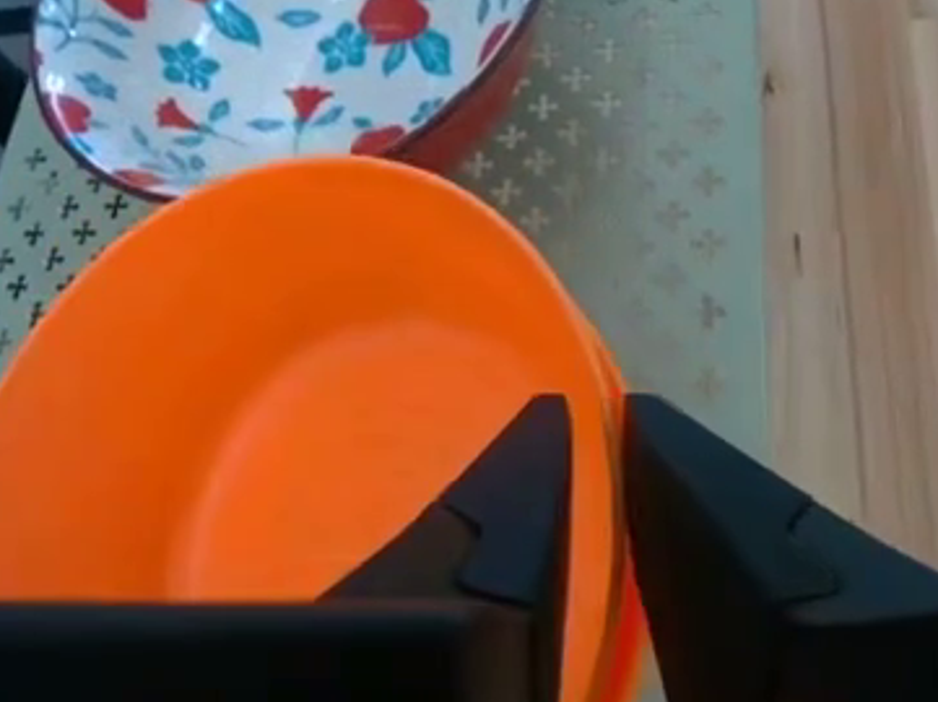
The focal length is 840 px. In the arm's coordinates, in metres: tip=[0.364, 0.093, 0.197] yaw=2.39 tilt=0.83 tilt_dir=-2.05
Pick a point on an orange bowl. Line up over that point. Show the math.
Orange bowl: at (261, 440)
Going straight down, the gripper lands at: (725, 593)
Gap right in the picture ≈ -0.068 m
Gap up in the picture ≈ 0.011 m
Picture right, in the arm's axes = (cos(yaw), sin(yaw)) = (cos(2.39), sin(2.39)) = (-0.731, 0.683)
Picture up, in the arm's axes = (-sin(yaw), cos(yaw)) = (-0.683, -0.731)
Move = gap right · picture right + gap up · picture up = -0.068 · (-0.731, 0.683) + 0.011 · (-0.683, -0.731) = (0.042, -0.054) m
New position = tip + move = (0.364, 0.093) + (0.042, -0.054) = (0.406, 0.039) m
Length of the move = √(0.042² + (-0.054)²) = 0.068 m
Already lined up (within 0.02 m)? 0.068 ≥ 0.02, so no
